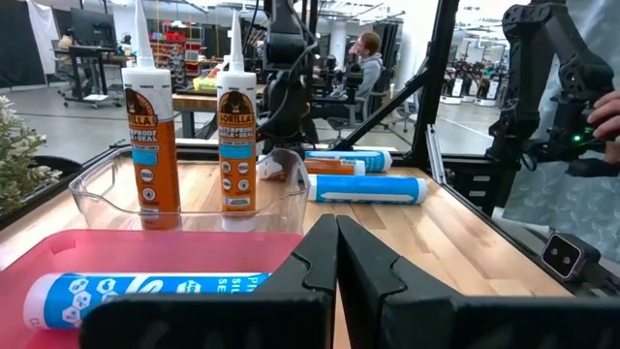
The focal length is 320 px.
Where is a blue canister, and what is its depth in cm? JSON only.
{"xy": [65, 295], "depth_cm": 26.9}
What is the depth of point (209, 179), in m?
0.658
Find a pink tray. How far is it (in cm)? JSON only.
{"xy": [76, 251], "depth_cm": 32.0}
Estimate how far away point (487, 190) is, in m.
0.873
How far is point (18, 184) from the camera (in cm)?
28.4
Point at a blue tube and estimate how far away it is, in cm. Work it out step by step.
Position in the image: (403, 190)
Opposite edges: (367, 202), (368, 177)
Apparent size = sqrt((368 - 367)^2 + (202 - 177)^2) = 25 px
Real size: about 4.7 cm
Depth = focal length * real size / apparent size = 320 * 4.7 / 25 = 60.2 cm
